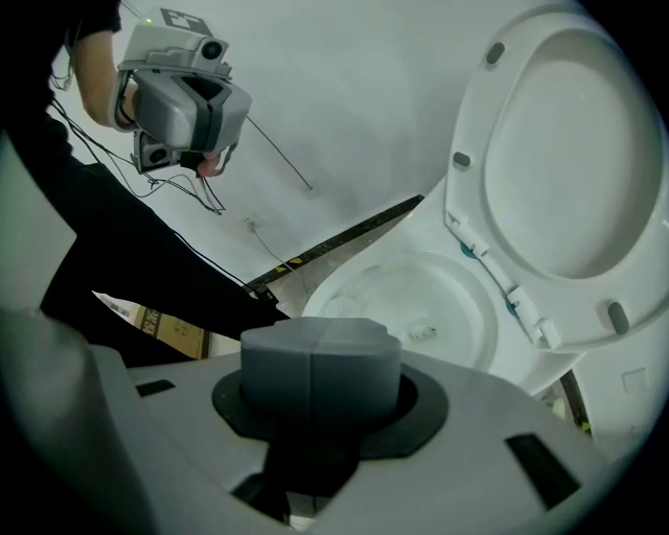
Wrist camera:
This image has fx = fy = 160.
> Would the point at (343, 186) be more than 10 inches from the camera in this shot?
yep
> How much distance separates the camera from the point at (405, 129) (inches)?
Approximately 22.8 inches.
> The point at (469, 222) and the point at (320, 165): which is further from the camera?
The farther one is the point at (320, 165).
